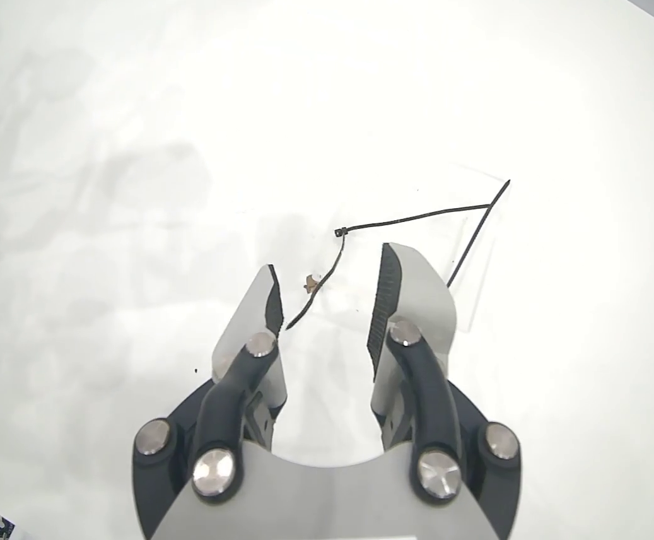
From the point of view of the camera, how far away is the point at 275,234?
0.217 m

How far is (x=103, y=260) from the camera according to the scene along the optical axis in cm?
21.2

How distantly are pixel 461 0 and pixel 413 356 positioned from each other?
316 mm

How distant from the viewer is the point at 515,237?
0.223 m

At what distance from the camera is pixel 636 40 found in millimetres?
244

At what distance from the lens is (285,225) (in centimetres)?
21.8

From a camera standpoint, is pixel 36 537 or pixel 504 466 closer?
pixel 504 466

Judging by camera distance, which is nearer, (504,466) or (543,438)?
(504,466)

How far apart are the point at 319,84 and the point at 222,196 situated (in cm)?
11.6

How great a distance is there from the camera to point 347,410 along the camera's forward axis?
207 mm

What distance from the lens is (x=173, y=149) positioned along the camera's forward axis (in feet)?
0.725

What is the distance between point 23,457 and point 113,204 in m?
0.175

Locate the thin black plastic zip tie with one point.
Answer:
[414,218]

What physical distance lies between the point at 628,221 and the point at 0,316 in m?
0.472

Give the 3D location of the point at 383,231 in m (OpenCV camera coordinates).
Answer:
(0.038, -0.025, 0.220)

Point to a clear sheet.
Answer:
(432, 237)

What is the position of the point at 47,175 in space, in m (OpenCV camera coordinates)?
(-0.206, -0.068, 0.216)

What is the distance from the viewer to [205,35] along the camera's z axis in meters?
0.231

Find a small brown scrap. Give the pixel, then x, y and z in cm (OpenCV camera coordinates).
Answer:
(309, 281), at (-1.4, 1.1, 21.4)
